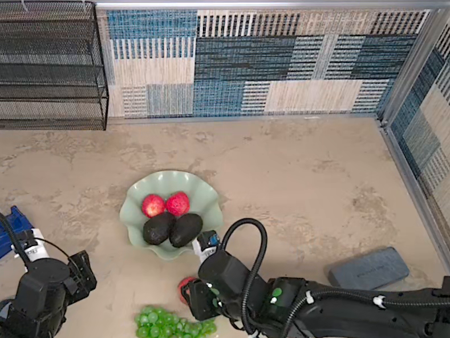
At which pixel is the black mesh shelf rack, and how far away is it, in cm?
(20, 64), 113.2 cm
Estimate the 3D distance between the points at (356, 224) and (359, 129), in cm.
31.6
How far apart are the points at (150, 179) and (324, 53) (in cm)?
55.8
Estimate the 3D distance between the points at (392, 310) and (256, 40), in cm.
75.5
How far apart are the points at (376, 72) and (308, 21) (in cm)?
26.7
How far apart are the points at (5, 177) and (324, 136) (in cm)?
86.9
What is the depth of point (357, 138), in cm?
118.9
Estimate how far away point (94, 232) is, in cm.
100.7
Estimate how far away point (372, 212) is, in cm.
103.7
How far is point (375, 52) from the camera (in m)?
1.120
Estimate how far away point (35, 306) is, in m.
0.574
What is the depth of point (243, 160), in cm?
115.0
